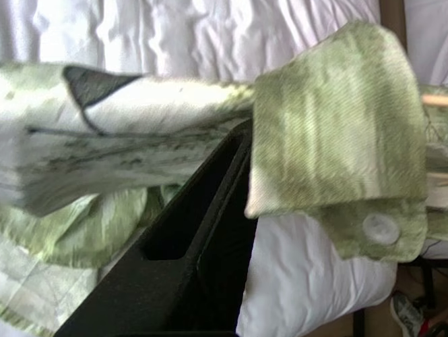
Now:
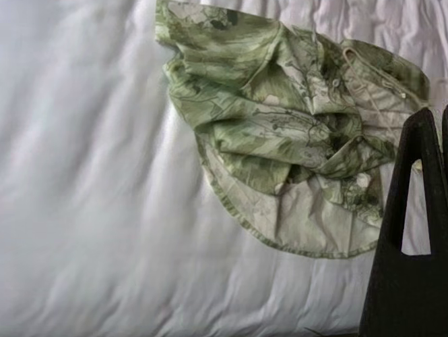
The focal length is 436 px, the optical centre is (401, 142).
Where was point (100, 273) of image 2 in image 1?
out of view
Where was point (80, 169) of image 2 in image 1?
out of view
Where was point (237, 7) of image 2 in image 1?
out of view
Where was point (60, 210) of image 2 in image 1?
out of view
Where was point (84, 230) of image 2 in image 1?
out of view
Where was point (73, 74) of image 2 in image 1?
out of view
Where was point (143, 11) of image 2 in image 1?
out of view
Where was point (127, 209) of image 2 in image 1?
out of view
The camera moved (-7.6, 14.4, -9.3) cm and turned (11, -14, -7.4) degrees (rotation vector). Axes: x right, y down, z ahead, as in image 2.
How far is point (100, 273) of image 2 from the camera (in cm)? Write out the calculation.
In image 1: out of view, so can't triangulate
Depth ≈ 46.4 cm
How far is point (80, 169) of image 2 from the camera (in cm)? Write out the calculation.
In image 1: out of view, so can't triangulate
Depth ≈ 45.9 cm
